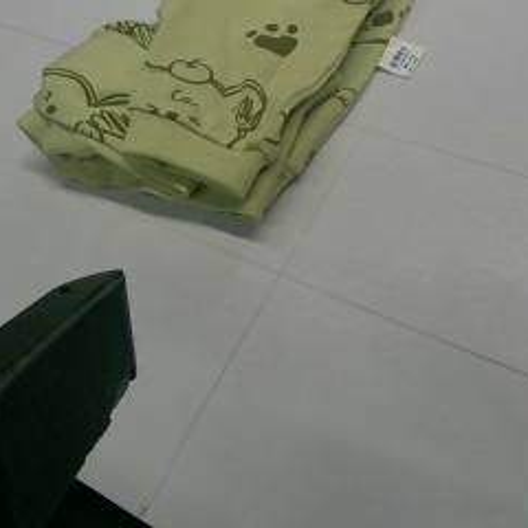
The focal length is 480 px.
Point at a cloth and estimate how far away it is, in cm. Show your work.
Position in the image: (190, 106)
Edges: (29, 110), (346, 110)
Apparent size = 346 - 29 = 317 px
Actual size ≈ 15.8 cm
Distance from the camera = focal length × actual size / apparent size = 480 × 15.8 / 317 = 23.9 cm
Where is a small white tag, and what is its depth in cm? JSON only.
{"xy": [403, 53], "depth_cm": 27.1}
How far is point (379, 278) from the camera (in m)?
0.208
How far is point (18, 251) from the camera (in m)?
0.235
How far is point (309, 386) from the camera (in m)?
0.189
